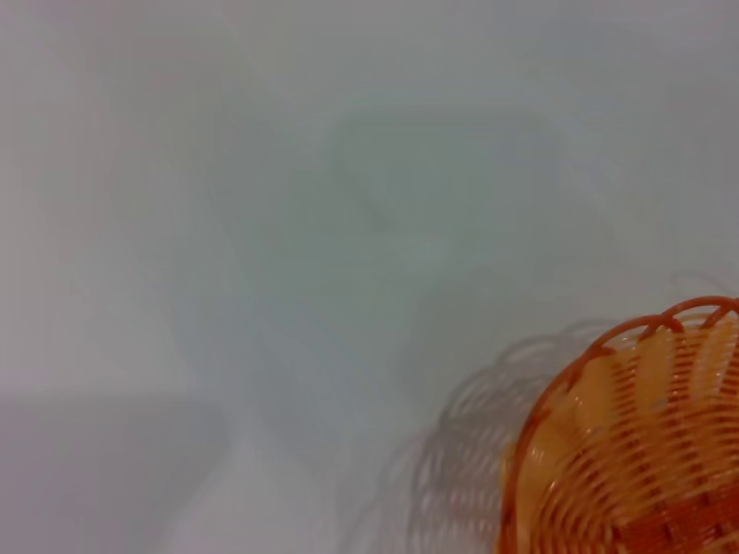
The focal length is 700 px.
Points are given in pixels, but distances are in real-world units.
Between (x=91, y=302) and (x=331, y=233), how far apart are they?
9.1 cm

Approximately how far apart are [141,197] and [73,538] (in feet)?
0.39

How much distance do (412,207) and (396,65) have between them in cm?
7.3

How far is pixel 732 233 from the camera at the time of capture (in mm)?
326

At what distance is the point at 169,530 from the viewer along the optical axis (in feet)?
0.71

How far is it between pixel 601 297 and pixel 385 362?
0.10m

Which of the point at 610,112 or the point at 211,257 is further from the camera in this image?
the point at 610,112

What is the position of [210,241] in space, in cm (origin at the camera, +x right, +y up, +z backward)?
(-5.6, 1.4, -26.0)

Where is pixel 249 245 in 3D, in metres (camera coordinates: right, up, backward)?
(-0.042, 0.013, -0.263)

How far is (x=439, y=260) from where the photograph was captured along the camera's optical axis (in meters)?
0.28

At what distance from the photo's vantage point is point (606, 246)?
305 mm

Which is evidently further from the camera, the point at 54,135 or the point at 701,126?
the point at 701,126

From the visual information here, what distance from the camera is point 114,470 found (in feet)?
0.72

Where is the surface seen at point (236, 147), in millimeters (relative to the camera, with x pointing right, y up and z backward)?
(-50, 53, -279)

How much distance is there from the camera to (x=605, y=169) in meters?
0.32

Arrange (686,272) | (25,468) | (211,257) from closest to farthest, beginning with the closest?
(25,468)
(211,257)
(686,272)

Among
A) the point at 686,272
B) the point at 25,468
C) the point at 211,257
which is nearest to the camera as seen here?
the point at 25,468

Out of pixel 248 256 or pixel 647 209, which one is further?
pixel 647 209

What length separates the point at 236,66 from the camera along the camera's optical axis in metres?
0.30

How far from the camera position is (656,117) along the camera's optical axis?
34.5cm

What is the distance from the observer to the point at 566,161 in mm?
318

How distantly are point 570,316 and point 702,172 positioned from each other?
115 millimetres

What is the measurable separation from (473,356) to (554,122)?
0.13 metres
